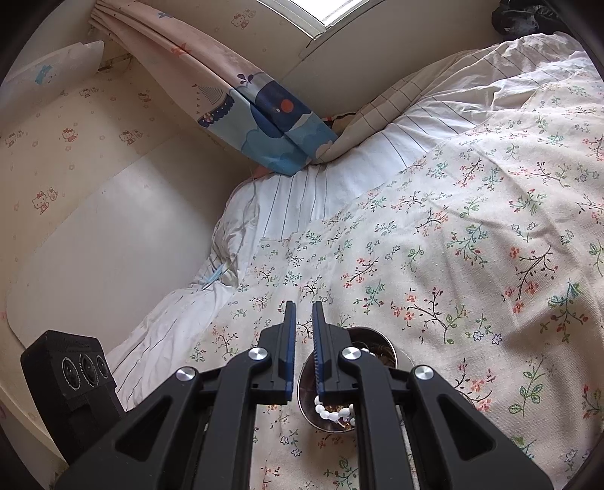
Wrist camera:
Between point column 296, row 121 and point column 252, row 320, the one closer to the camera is point column 252, row 320.
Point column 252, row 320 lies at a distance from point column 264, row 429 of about 24.4 cm.
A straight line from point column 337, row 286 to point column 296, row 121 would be 72.6 cm long.
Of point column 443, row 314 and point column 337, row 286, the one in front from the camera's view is point column 443, row 314.
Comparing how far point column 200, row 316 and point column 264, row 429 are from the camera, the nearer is point column 264, row 429.
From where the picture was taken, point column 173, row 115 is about 100.5 cm away.
